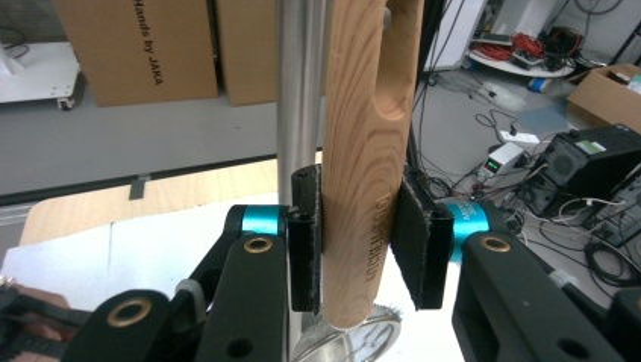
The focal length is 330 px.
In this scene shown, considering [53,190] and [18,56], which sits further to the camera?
[18,56]

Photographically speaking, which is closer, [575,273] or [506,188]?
[575,273]

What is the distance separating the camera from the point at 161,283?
42.2cm

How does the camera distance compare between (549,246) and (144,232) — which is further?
(549,246)

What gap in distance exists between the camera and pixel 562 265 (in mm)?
1306

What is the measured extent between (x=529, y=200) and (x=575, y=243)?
241 millimetres

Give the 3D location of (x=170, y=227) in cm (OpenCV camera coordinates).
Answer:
(-22.1, 6.9, 48.4)

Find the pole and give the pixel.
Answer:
(299,97)

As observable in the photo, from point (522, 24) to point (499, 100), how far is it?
0.709 meters

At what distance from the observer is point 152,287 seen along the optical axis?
0.418 metres

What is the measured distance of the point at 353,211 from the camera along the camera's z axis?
9.2 centimetres

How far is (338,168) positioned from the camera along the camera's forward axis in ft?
0.289

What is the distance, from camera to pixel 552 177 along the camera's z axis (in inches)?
54.18

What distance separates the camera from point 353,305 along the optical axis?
0.120m

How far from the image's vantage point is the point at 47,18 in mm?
2047

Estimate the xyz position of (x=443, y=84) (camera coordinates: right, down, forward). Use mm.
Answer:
(877, -693, 2345)

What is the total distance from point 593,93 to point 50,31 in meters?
3.426

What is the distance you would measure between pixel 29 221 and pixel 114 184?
3.280ft
